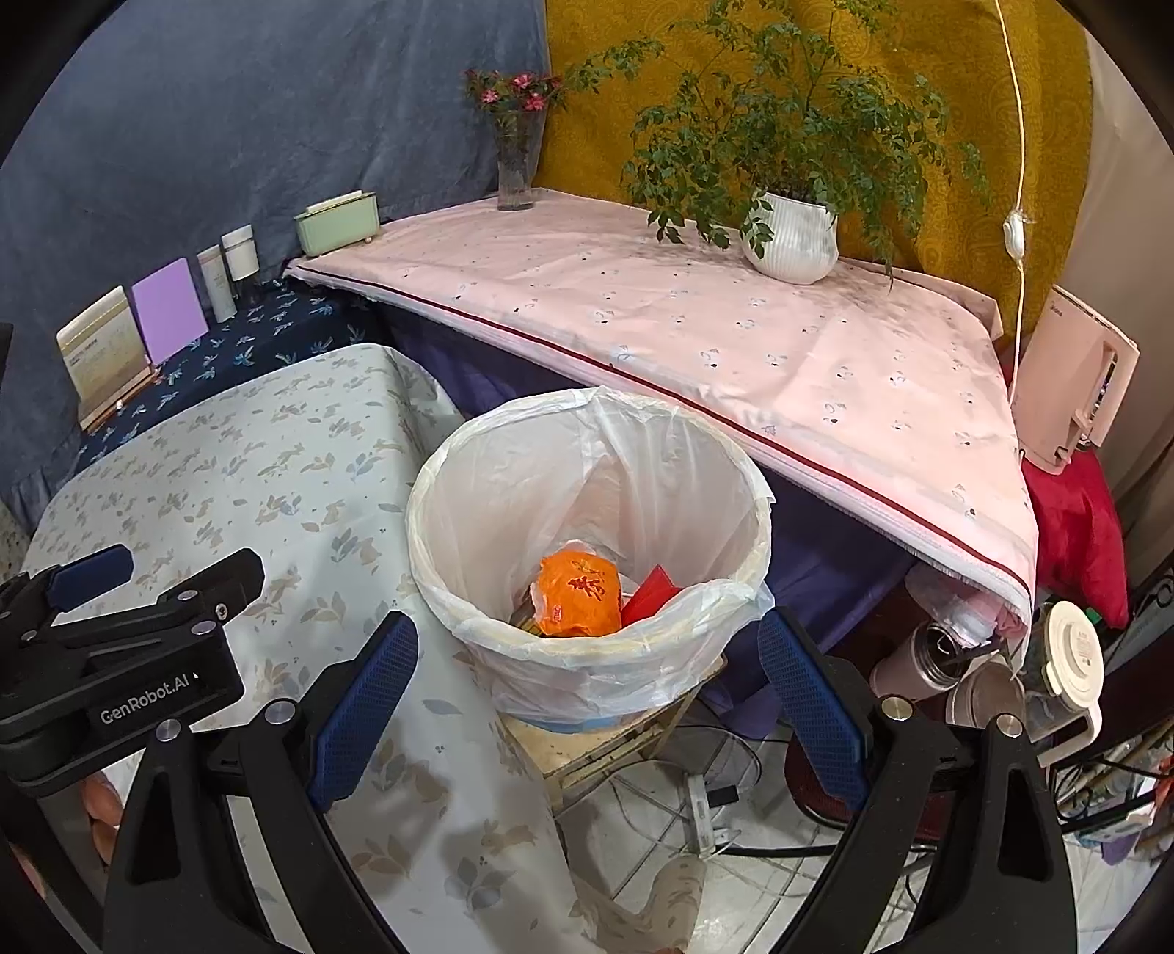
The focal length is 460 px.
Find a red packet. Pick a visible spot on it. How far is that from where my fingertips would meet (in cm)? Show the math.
Where the fingertips would meet: at (594, 619), depth ≈ 12.9 cm
Red packet: at (650, 595), depth ≈ 37.3 cm
Ahead = object depth - fingertip depth = 37.3 - 12.9 = 24.4 cm
Right of the fingertips ≈ 4.9 cm
Down from the fingertips ≈ 4.9 cm
Straight-line distance = √(ahead² + right² + down²) = √(24.4² + 4.9² + 4.9²) = 25.4 cm
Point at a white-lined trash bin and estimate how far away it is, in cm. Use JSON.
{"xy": [588, 529], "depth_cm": 48.3}
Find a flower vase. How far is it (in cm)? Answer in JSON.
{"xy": [518, 162], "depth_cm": 93.4}
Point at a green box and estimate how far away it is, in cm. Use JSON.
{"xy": [338, 221], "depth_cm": 75.1}
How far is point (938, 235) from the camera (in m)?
0.54
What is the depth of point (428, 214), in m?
0.97
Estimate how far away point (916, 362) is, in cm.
44.5
